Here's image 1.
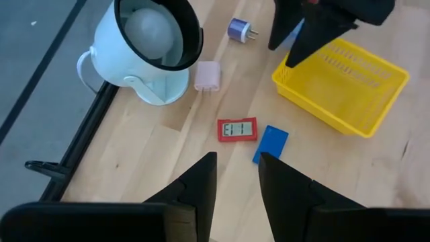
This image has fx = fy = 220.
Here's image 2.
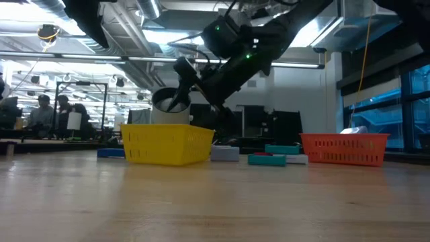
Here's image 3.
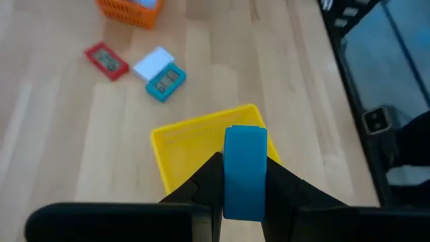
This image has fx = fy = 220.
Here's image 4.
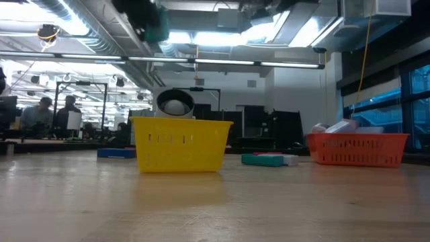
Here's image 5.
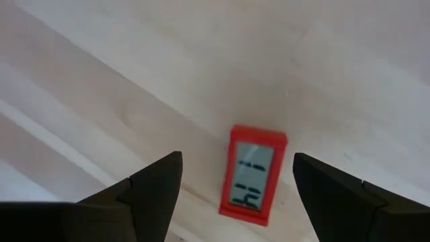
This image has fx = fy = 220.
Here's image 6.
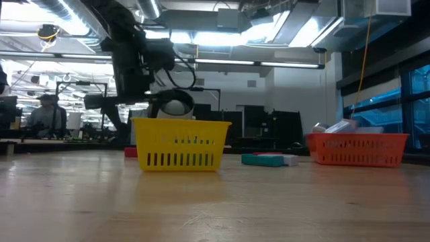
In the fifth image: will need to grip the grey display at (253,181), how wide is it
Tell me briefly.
Maybe 2.1 cm.
